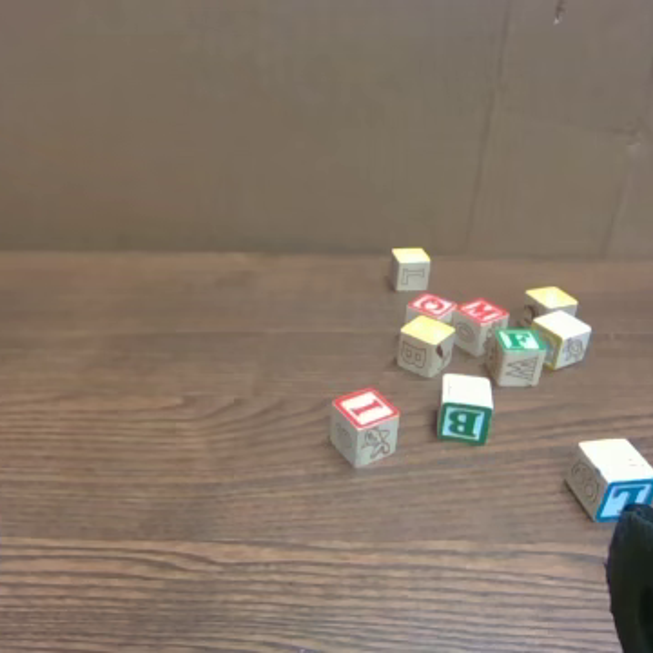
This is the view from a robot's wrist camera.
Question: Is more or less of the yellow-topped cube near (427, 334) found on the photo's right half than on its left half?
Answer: More

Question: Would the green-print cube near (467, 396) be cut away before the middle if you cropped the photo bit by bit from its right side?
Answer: Yes

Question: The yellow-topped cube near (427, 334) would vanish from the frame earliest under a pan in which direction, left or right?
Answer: Left

